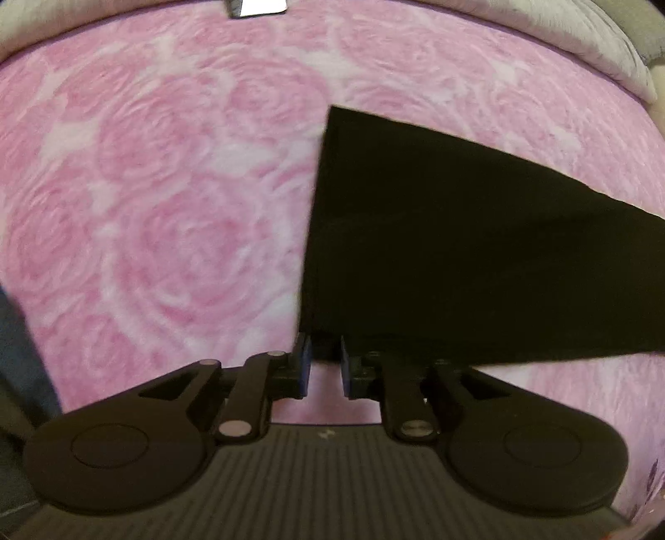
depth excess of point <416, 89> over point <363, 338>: 9 cm
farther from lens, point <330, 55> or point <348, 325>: Point <330, 55>
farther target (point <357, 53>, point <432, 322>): Point <357, 53>
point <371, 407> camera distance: 18 cm
